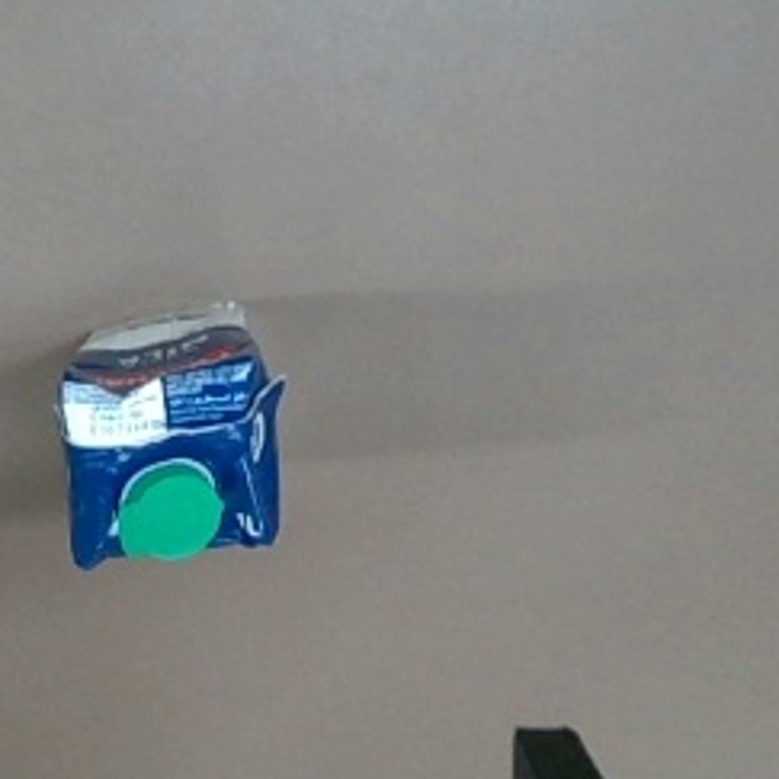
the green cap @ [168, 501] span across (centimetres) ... 3.3
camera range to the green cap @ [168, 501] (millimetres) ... 404
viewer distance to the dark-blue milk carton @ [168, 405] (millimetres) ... 404
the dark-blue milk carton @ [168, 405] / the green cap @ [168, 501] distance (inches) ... 1.2
